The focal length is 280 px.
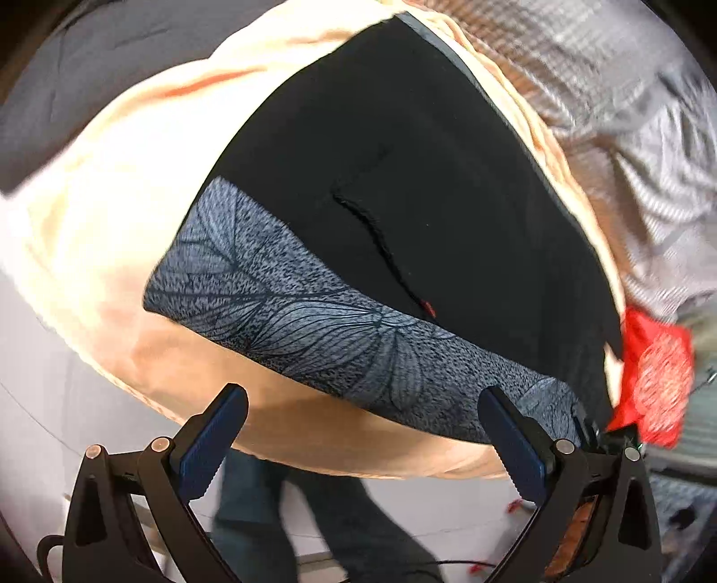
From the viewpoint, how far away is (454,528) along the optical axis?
748 mm

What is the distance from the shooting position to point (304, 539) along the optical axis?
0.534 m

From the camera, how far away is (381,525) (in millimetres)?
333

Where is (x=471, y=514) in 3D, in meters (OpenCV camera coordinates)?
(0.456, 0.806, 0.782)

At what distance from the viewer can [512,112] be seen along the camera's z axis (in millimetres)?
244

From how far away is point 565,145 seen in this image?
10.82 inches

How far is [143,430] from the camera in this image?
39.5cm

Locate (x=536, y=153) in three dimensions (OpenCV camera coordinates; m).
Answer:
(0.250, -0.213, 0.276)

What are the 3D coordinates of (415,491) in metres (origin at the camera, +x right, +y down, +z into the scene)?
(0.182, 0.551, 0.680)

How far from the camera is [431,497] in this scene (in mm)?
709

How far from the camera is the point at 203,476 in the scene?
2.51 inches

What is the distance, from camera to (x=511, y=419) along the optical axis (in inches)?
3.03
